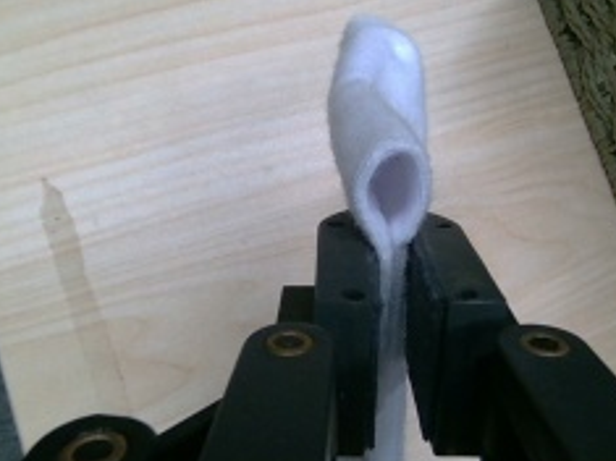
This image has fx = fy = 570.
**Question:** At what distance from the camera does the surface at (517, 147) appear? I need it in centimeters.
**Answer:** 22.0

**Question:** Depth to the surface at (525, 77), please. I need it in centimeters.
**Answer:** 22.7

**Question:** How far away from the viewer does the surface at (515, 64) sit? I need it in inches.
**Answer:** 9.0

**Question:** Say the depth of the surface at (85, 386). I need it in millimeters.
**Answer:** 198

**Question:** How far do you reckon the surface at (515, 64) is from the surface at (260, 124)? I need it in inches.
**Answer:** 4.1

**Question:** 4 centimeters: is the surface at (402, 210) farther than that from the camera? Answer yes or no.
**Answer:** yes

